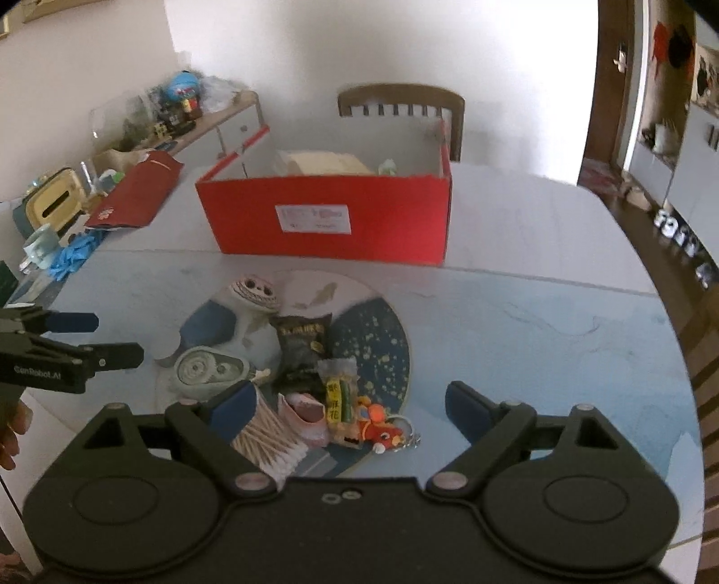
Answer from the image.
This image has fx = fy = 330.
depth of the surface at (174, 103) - 38.1 in
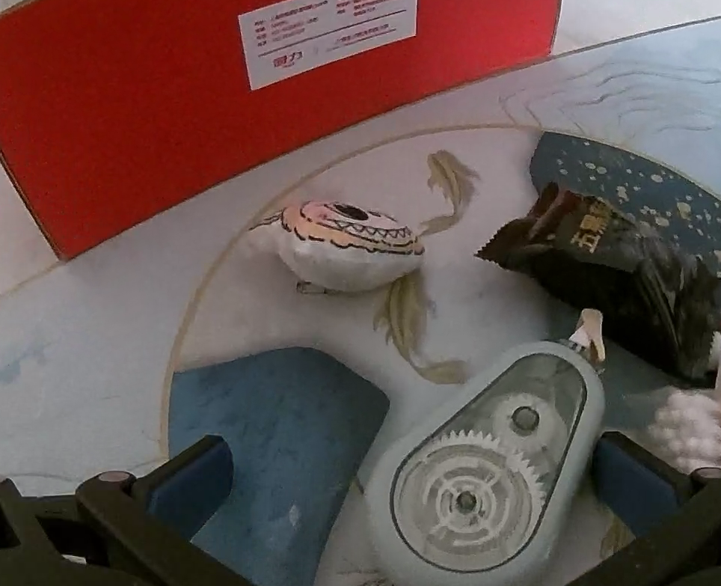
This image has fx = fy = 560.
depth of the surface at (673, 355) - 5.8 in
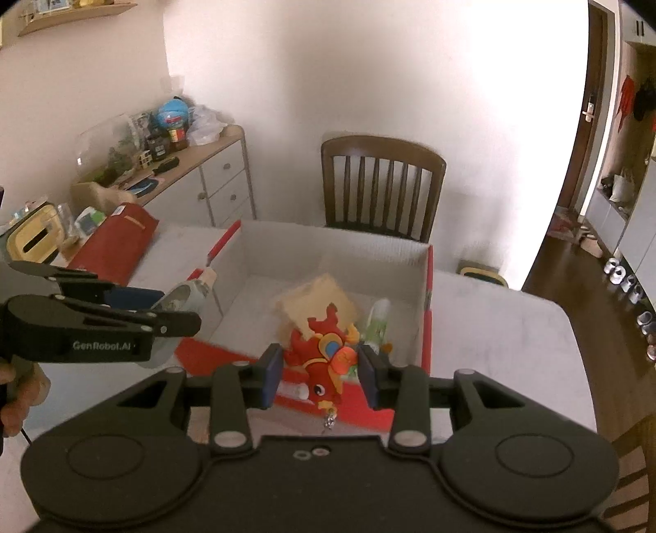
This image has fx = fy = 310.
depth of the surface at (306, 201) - 49.9 in
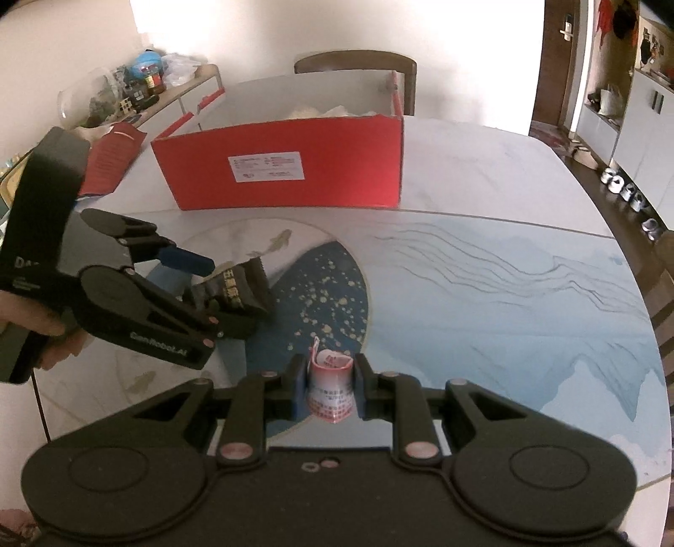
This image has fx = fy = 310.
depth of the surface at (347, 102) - 16.4 in
